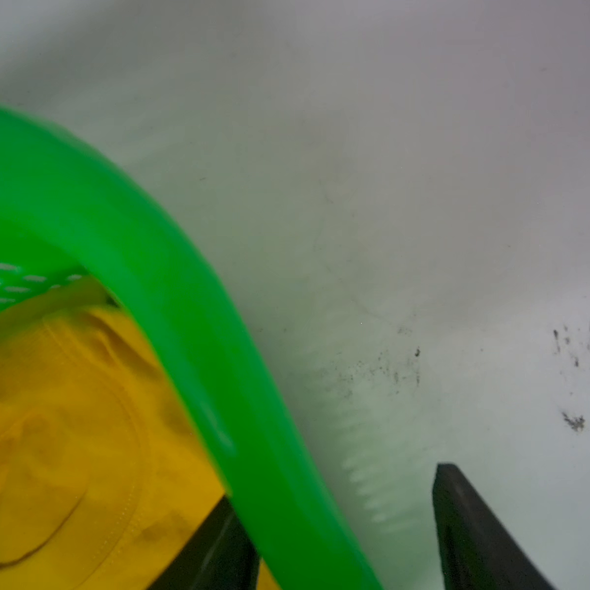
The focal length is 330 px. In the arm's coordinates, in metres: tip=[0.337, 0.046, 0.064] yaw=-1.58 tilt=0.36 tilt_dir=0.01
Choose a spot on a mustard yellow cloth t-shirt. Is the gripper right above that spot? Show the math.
Mustard yellow cloth t-shirt: pixel (45, 400)
Where the gripper would land: (346, 396)
Gap right in the picture ≈ -0.110 m
Gap up in the picture ≈ 0.011 m
Picture right, in the arm's axes = (cos(yaw), sin(yaw)) = (cos(-1.58), sin(-1.58)) = (-0.009, -1.000)
Picture up, in the arm's axes = (-sin(yaw), cos(yaw)) = (1.000, -0.009)
Move = gap right * picture right + gap up * picture up = -0.110 * (-0.009, -1.000) + 0.011 * (1.000, -0.009) = (0.012, 0.110) m
New position = tip + move = (0.337, 0.046) + (0.012, 0.110) = (0.349, 0.156) m
Distance to move = sqrt(0.012^2 + 0.110^2) = 0.111 m
Lined up (within 0.02 m)? 0.111 >= 0.02, so no
